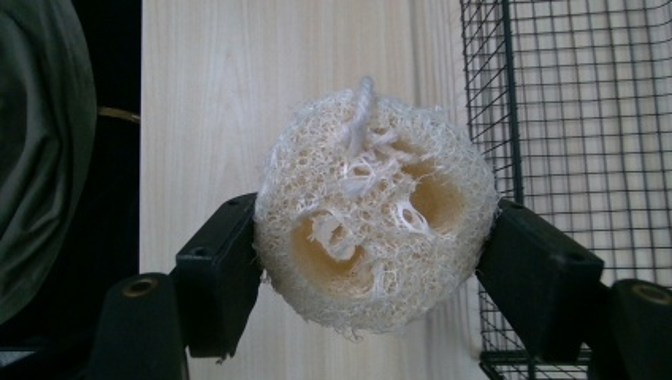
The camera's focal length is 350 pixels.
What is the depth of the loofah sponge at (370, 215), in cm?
8.2
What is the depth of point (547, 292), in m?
0.07
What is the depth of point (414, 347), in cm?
23.7
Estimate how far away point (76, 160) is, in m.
0.34
